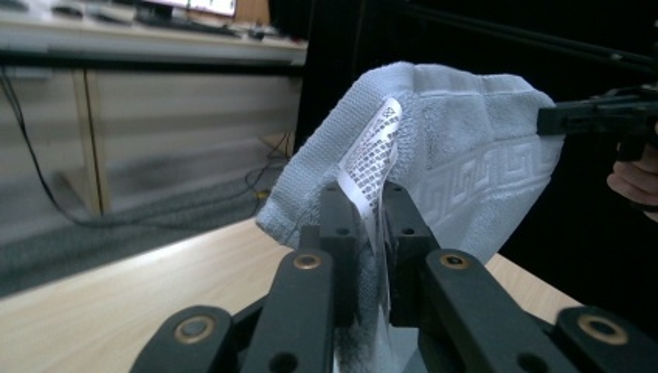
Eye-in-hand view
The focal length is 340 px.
1. Between the spot at pixel x=53, y=16 and the care label at x=373, y=159, how far is it? Report lengths in cm. Number only.
142.4
2. How far is the care label at x=373, y=159 from me, looking through this camera? Report lengths in cm. Number only.
11.7
3. How far off is the spot at pixel x=619, y=100 from whoever took this picture? Report lengths in cm. Number only.
29.1
4. depth from camera for the spot at pixel x=311, y=53
Report lengths in cm. Number only.
131.5
5. Is it the spot at pixel x=59, y=198 or the spot at pixel x=301, y=213 that's closer to the camera?
spot at pixel x=301, y=213
6. Looking at this photo, what's the depth of the spot at pixel x=53, y=16? Report lengths in cm. Number only.
107.9
